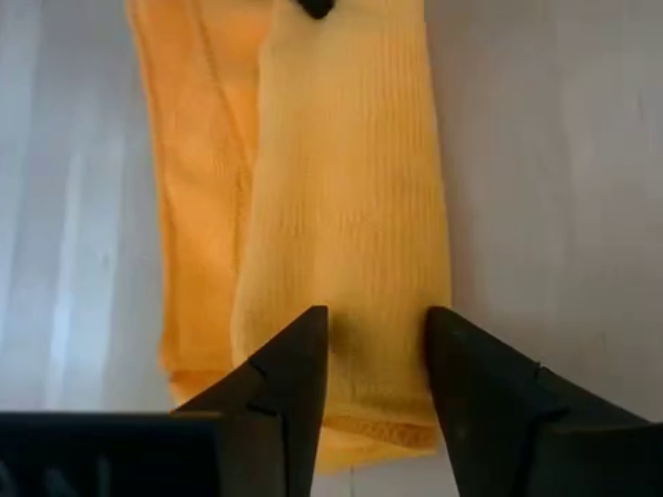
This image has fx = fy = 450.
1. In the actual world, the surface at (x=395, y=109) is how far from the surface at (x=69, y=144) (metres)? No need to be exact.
0.19 m.
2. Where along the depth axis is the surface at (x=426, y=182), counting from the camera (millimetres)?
119 mm.
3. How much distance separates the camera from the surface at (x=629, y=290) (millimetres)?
106 mm.
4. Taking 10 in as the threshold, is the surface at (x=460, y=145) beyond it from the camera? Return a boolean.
False
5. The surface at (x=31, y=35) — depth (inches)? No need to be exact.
11 in.
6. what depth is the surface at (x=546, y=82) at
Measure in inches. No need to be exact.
5 in.
